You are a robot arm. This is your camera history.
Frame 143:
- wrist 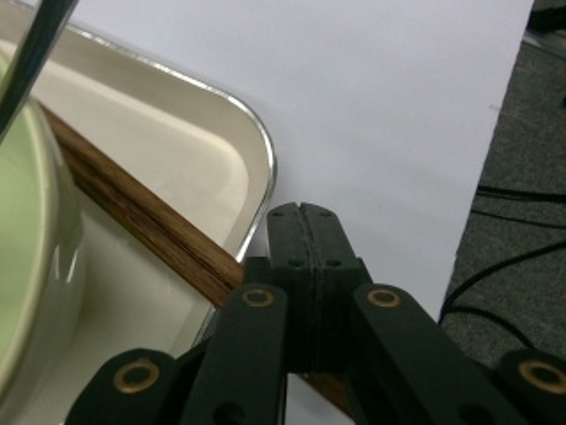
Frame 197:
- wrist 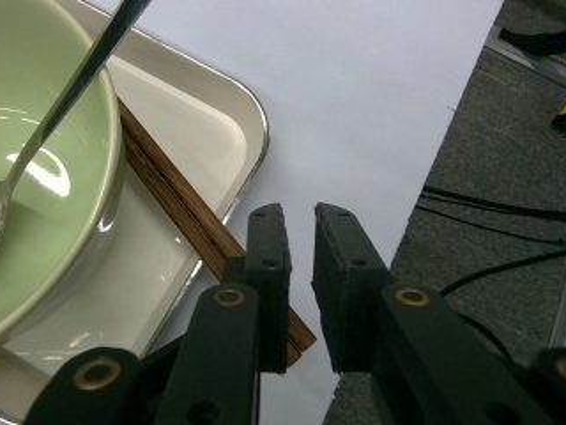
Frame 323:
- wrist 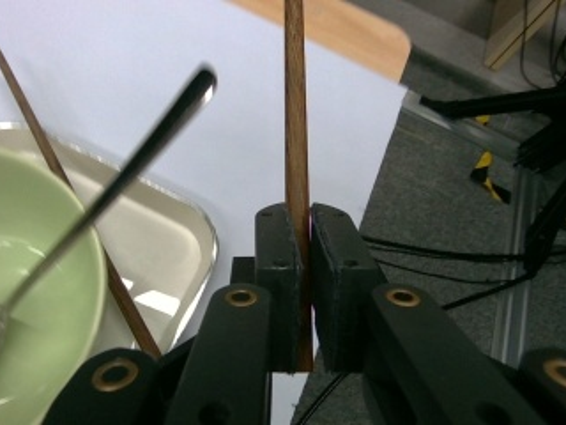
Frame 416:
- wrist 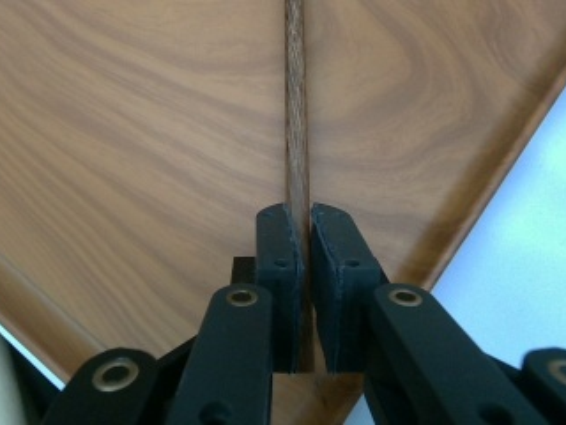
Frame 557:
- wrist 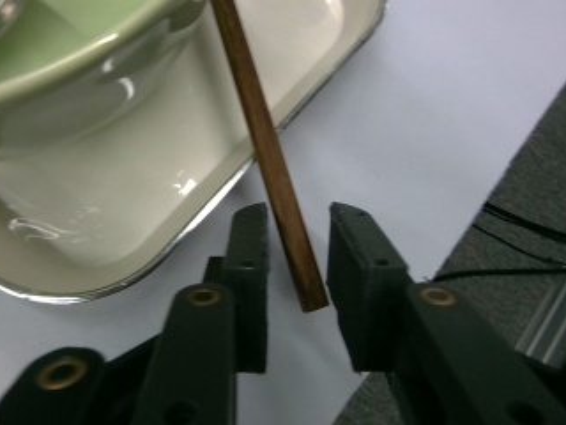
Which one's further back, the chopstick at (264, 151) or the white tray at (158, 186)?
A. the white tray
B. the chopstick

A. the white tray

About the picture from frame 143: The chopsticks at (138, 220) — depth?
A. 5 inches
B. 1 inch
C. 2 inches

A. 5 inches

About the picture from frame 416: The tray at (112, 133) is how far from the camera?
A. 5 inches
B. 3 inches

A. 5 inches

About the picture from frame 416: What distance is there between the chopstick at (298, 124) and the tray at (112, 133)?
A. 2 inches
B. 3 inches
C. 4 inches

B. 3 inches

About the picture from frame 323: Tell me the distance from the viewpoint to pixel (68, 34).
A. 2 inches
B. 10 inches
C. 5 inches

B. 10 inches

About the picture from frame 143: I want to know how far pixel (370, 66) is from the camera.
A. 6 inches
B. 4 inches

A. 6 inches

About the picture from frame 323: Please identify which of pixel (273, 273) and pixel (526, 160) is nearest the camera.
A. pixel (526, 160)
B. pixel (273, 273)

B. pixel (273, 273)

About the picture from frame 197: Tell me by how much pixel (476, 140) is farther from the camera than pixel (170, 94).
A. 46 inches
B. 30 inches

B. 30 inches

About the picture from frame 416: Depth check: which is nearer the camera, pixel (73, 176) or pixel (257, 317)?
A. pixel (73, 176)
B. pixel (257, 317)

B. pixel (257, 317)

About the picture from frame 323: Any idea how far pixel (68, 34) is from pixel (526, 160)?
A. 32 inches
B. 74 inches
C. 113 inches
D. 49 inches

D. 49 inches

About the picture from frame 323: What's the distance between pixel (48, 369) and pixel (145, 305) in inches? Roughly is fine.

2 inches

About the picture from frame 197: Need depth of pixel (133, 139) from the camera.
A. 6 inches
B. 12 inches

A. 6 inches

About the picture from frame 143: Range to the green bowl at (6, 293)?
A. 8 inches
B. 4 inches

B. 4 inches

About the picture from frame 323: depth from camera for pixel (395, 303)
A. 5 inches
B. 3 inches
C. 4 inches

B. 3 inches

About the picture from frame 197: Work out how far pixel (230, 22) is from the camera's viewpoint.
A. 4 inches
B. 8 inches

B. 8 inches

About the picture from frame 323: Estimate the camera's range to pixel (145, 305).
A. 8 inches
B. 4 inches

A. 8 inches

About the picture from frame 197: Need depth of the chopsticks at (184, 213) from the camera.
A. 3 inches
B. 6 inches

B. 6 inches

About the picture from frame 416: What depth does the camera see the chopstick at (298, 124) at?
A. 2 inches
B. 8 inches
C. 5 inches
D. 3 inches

C. 5 inches

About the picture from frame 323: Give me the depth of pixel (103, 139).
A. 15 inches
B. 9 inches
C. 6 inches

B. 9 inches

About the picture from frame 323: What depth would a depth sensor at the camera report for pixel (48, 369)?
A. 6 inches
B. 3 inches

A. 6 inches

